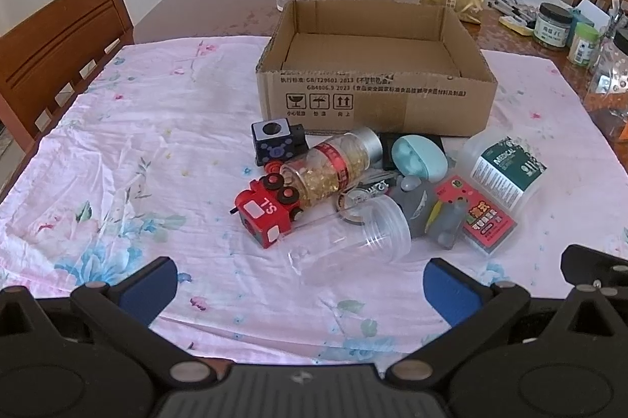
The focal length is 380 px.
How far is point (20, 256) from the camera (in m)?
0.291
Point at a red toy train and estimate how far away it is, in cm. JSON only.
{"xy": [267, 209], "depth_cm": 30.4}
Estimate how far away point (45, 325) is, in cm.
6.4
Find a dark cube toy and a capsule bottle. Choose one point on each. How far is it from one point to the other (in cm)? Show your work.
Dark cube toy: pixel (277, 137), depth ≈ 33.7 cm
Capsule bottle: pixel (331, 167), depth ≈ 31.9 cm
Offset in the image plane ≈ 5.4 cm
Depth offset = 33.7 - 31.9 = 1.8 cm
Straight-line distance = sqrt(offset in the image plane^2 + depth offset^2) = sqrt(5.4^2 + 1.8^2) = 5.7 cm
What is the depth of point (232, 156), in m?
0.388
